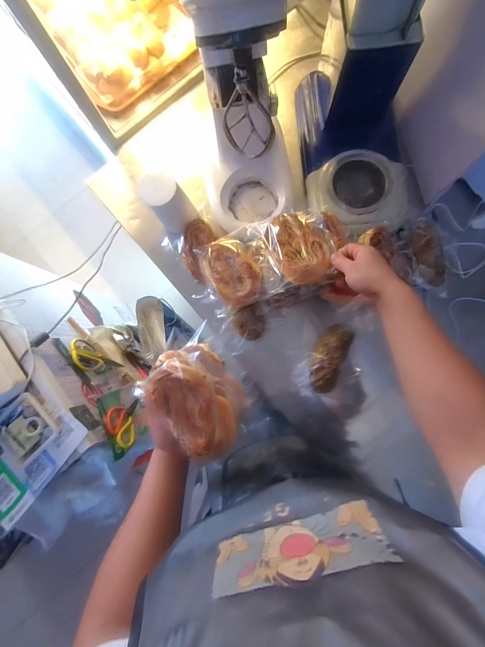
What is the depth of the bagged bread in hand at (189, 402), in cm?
46.6
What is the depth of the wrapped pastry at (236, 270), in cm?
60.4
